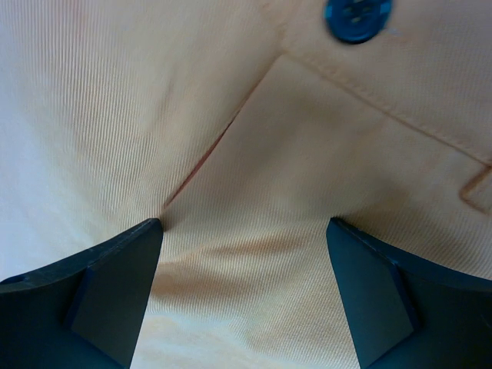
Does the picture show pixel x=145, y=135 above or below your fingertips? Above
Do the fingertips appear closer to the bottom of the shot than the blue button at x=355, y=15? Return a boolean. True
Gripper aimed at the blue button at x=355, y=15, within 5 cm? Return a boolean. False
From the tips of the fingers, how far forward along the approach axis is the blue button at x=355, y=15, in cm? 2.7
